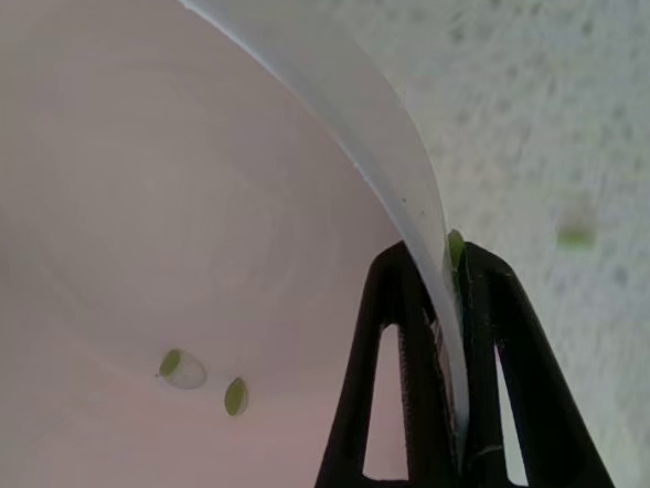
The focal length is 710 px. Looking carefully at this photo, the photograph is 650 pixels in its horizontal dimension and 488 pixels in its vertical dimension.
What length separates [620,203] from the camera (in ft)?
0.519

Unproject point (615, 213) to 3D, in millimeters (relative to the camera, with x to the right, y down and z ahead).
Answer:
(67, -7, 160)

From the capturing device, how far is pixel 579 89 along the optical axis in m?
0.149

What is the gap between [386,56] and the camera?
0.159 m

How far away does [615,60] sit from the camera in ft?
0.472

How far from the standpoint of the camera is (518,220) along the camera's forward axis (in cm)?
16.8

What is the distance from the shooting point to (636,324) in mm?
172

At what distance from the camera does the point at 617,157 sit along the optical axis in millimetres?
153

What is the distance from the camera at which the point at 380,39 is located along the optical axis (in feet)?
0.517

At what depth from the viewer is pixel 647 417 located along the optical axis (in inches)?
7.34
